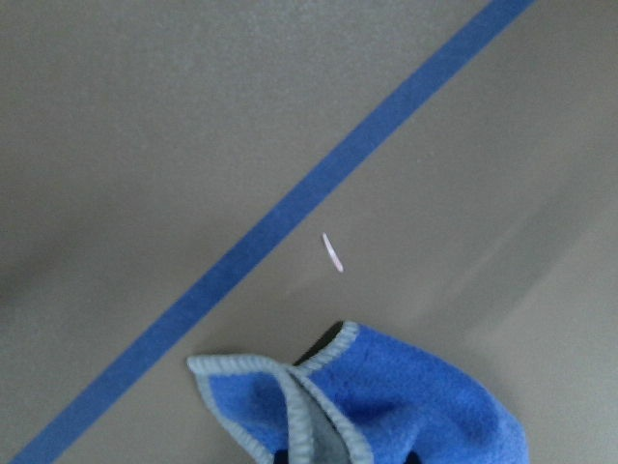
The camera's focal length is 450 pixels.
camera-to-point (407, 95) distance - 15.2 centimetres
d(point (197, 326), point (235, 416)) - 3.2 centimetres
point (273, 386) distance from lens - 14.4 centimetres
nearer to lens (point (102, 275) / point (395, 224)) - point (102, 275)
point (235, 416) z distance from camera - 14.8 centimetres
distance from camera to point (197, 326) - 14.9 centimetres
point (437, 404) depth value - 16.2 centimetres
